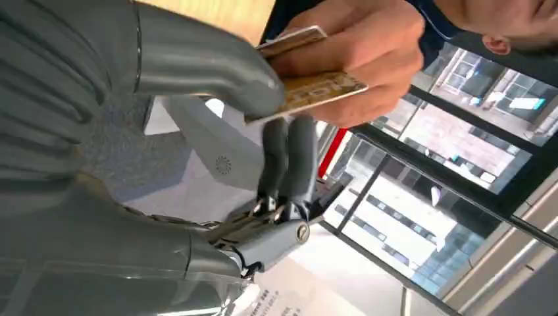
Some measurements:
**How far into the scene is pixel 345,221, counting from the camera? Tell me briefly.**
It's about 397 centimetres away.

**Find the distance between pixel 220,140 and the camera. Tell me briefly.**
Estimated at 136 centimetres.

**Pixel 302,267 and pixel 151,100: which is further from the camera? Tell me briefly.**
Probably pixel 302,267.

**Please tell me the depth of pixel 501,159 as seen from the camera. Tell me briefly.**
Approximately 306 centimetres.

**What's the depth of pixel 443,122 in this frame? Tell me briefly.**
The camera is 338 centimetres from pixel 443,122.

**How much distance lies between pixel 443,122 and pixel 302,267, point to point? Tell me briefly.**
Around 237 centimetres, point to point.

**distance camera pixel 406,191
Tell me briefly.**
It's about 362 centimetres away.

